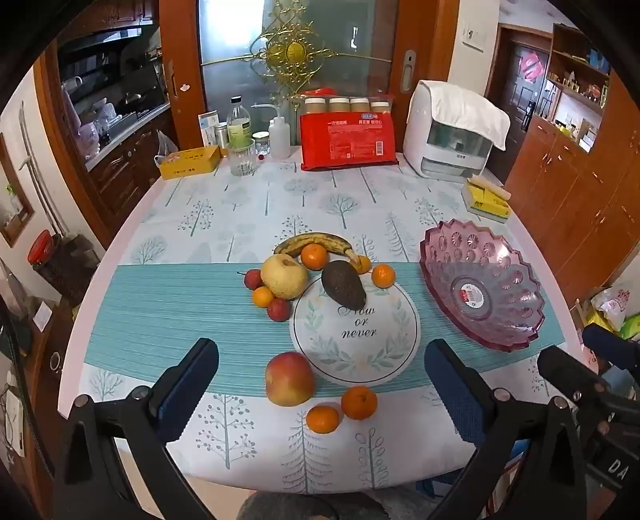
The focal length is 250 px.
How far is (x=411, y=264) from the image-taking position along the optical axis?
1.442 feet

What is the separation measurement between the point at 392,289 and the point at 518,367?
28.7 cm

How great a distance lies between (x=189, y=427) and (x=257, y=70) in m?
0.886

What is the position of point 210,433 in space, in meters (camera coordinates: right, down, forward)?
(-0.142, 0.213, 0.248)

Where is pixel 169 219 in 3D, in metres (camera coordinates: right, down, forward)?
(-0.354, -0.122, 0.497)

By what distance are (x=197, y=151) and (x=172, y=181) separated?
4.68 inches

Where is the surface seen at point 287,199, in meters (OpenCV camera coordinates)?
(-0.072, -0.164, 0.544)

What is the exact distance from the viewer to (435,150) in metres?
0.558

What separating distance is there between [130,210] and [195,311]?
1.455 metres

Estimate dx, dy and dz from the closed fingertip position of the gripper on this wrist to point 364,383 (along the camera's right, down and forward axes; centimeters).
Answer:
(6.3, 11.7, 17.6)

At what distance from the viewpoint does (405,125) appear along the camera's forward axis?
680 millimetres

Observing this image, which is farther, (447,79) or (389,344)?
(447,79)

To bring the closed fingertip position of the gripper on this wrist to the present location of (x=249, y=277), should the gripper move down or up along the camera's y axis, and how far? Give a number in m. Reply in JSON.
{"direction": "up", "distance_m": 0.026}

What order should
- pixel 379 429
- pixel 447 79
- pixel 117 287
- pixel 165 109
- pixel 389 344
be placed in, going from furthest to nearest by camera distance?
pixel 165 109 > pixel 447 79 > pixel 117 287 > pixel 389 344 > pixel 379 429

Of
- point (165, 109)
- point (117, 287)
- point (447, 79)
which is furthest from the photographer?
point (165, 109)

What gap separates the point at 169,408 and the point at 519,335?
1.455 ft

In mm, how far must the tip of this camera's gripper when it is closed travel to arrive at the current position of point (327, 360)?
215

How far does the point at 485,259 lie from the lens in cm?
42.1

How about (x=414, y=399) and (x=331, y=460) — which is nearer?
(x=331, y=460)

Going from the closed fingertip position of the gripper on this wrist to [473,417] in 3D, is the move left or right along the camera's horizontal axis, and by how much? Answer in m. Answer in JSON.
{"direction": "right", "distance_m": 0.053}

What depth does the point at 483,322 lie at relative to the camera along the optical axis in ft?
1.173

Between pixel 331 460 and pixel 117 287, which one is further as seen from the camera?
pixel 117 287

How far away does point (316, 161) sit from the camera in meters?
0.601

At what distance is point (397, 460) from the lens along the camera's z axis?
0.236 meters

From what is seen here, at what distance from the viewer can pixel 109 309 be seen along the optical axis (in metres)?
0.342

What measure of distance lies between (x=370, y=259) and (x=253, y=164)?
420mm

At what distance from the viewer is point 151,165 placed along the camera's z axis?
4.624ft
